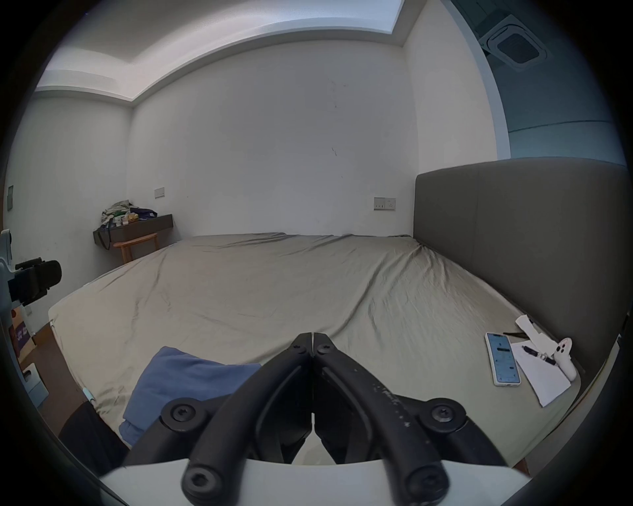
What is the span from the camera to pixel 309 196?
1.398 metres

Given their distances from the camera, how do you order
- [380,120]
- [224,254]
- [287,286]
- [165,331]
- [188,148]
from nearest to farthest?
[165,331]
[287,286]
[224,254]
[380,120]
[188,148]

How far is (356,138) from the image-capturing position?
4.047 ft

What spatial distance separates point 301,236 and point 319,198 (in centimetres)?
32.4

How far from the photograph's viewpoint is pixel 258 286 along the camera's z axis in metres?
0.634

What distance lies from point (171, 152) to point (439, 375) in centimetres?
236.3

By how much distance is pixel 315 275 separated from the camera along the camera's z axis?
2.370 feet

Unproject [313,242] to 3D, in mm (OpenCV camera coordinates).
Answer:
(-20, -72, 1222)

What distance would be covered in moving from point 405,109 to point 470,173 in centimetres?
94.8

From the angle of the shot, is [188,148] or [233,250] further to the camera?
[188,148]

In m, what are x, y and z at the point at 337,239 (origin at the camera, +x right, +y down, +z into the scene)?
(0.147, -0.098, 1.299)

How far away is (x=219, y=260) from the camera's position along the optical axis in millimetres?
901

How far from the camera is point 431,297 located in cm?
52.7

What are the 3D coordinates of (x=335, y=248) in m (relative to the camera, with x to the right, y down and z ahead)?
(0.112, -0.030, 1.093)

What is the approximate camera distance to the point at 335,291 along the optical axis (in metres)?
0.607

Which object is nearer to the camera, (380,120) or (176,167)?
(380,120)

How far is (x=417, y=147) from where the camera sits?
3.920ft

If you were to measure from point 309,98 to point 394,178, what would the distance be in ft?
3.068

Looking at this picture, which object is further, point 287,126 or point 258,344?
point 287,126

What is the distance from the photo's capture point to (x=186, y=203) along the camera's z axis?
58.23 inches

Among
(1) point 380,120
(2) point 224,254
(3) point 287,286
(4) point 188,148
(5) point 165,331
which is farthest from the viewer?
(4) point 188,148

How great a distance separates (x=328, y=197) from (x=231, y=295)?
41.86 inches

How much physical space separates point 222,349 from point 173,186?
6.099ft
